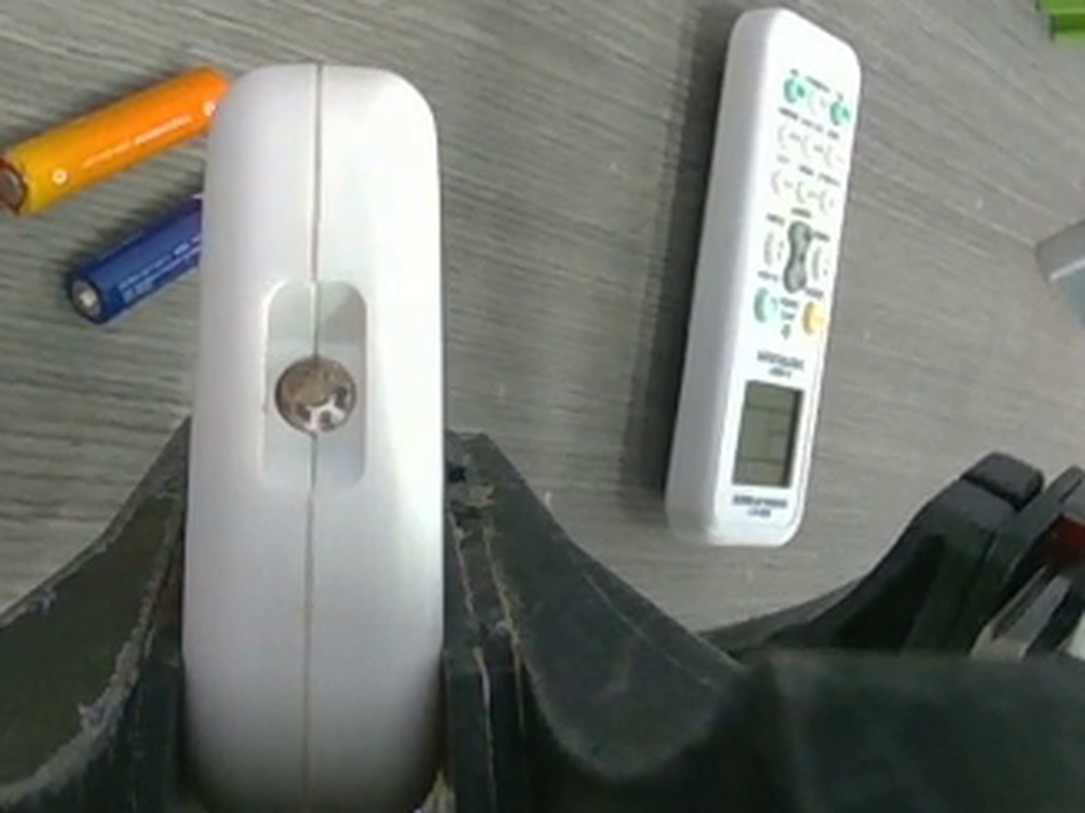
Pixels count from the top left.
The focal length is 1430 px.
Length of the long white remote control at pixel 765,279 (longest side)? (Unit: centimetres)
roughly 13.0 cm
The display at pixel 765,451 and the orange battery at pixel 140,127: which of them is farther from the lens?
the display
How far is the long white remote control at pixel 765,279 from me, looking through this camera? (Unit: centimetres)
roughly 34.7 cm
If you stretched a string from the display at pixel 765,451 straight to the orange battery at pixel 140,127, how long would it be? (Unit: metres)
roughly 0.198 m
